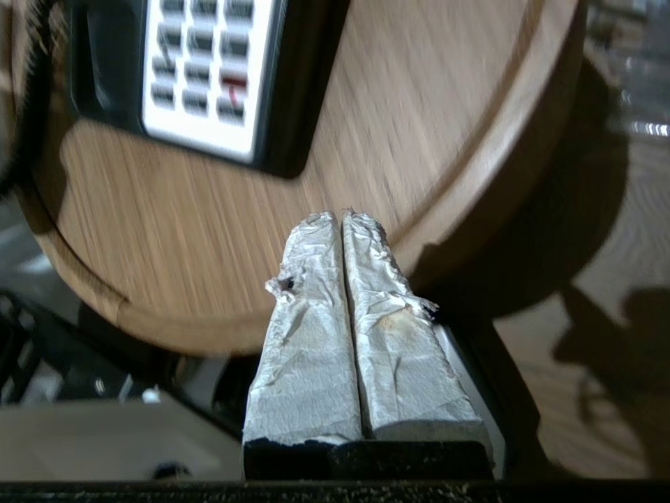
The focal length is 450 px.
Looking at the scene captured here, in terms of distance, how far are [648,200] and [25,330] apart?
824 millimetres

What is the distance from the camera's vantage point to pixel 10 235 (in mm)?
568

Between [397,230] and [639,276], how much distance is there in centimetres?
60.6

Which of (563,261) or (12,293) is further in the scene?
(563,261)

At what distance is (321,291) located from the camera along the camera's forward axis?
9.1 centimetres

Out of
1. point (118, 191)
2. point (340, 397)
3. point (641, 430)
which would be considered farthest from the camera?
point (641, 430)

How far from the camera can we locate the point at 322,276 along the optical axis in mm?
94

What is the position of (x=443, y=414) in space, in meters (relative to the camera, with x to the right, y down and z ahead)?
(0.017, 0.026, 0.074)

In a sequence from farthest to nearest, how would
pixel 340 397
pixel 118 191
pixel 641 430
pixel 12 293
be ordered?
pixel 641 430
pixel 12 293
pixel 118 191
pixel 340 397

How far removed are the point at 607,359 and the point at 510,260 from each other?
19.4 centimetres

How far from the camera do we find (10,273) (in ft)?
1.933

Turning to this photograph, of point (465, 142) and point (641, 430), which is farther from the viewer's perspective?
point (641, 430)

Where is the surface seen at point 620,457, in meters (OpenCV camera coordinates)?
(0.415, 0.301, 0.686)

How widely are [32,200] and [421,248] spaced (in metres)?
0.306

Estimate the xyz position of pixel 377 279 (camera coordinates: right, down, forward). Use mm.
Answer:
(8, 6, 95)

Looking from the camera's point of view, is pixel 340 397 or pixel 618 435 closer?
pixel 340 397

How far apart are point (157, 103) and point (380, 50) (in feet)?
0.367

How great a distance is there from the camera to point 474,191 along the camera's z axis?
179mm

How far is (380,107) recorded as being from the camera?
0.201m

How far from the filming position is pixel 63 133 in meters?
0.310

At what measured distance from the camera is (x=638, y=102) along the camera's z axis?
0.627 meters

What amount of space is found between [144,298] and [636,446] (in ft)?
2.382

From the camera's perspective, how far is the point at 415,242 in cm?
19.0
